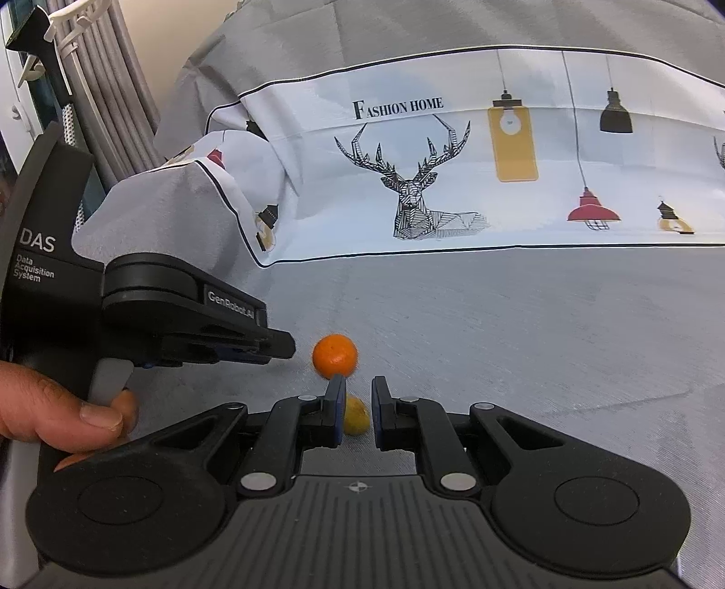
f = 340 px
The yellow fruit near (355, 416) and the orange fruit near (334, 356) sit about 5.9 cm from each other.
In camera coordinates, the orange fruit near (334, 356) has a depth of 28.0 cm.
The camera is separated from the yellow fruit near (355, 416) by 24.0 cm.
